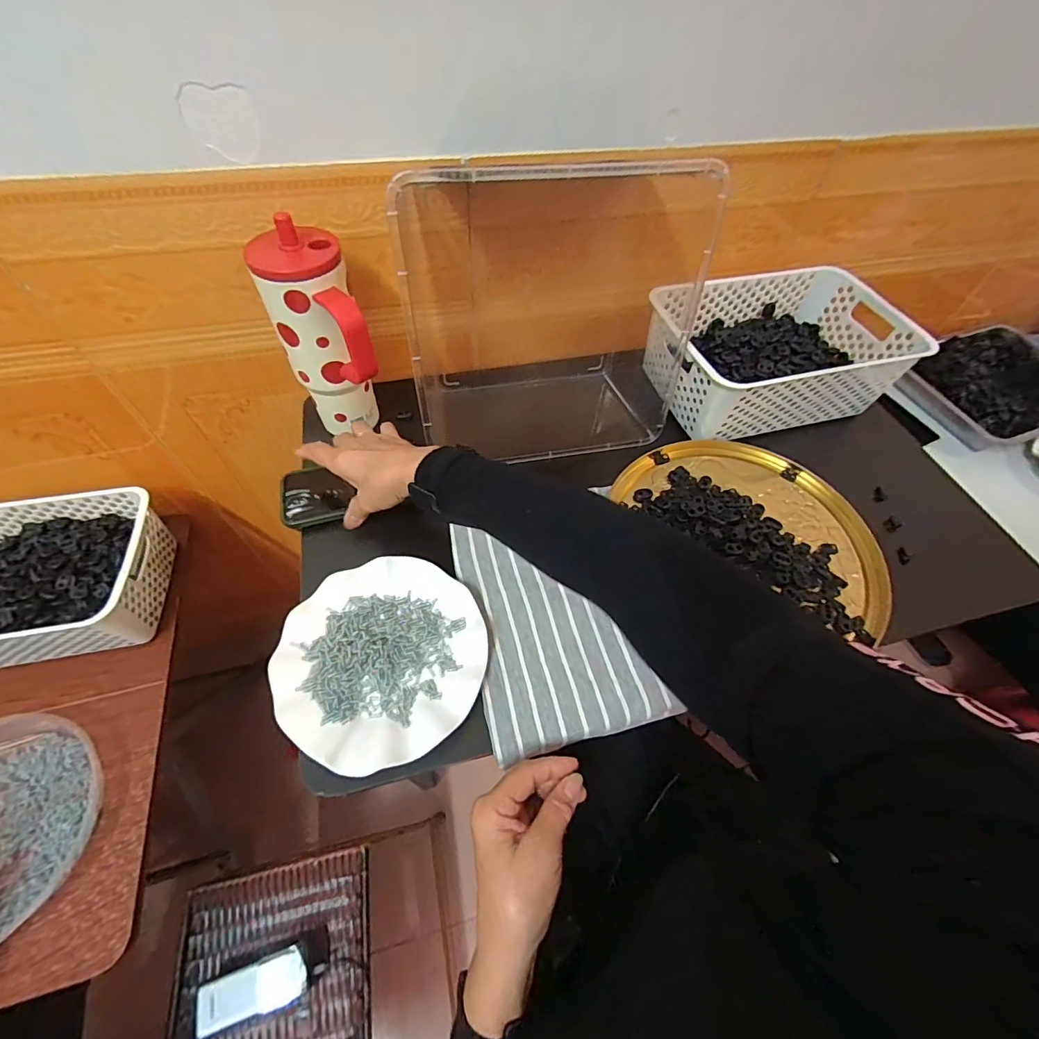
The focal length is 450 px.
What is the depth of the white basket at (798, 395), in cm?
60.8
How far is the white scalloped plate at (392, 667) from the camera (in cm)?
41.2
